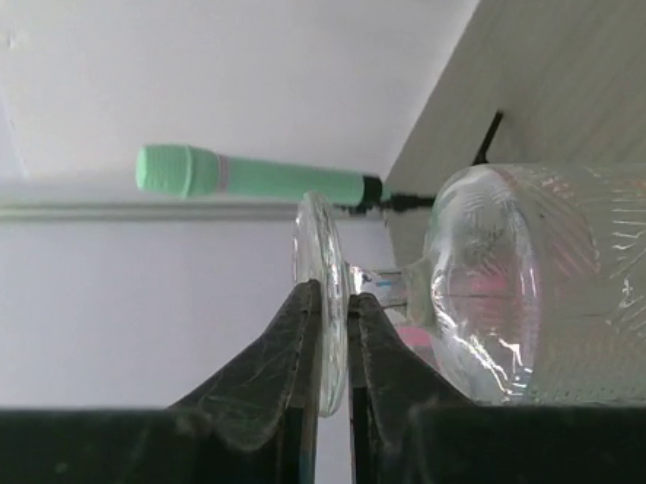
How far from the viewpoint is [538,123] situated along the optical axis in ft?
2.12

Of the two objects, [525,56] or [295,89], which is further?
[295,89]

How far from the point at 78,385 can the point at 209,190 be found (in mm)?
560

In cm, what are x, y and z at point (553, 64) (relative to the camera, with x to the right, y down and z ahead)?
(23.2, -17.8, 61.7)

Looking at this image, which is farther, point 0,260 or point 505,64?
point 0,260

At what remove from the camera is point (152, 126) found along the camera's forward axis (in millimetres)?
936

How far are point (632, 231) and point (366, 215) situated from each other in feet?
3.46

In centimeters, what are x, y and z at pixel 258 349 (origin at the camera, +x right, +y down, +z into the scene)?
(-1.0, 1.7, 9.9)

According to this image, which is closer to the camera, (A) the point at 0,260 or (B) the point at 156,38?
(B) the point at 156,38

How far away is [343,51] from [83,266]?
545 millimetres

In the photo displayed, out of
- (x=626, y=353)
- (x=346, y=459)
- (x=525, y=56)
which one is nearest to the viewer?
(x=626, y=353)

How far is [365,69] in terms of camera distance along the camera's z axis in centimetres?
88.2

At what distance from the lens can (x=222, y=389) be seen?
0.274 feet

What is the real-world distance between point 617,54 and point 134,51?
0.57 m

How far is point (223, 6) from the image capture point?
75.8 cm

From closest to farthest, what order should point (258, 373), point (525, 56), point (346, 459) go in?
point (258, 373) → point (525, 56) → point (346, 459)

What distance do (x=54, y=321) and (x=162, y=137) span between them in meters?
0.33

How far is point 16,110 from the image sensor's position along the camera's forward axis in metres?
0.88

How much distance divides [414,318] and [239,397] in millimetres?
92

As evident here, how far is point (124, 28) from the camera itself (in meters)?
0.77

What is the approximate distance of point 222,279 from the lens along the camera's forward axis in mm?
1084

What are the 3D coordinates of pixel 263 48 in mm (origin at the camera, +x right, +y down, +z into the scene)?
(-78, -255, 825)

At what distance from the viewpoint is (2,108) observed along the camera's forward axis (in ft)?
2.85
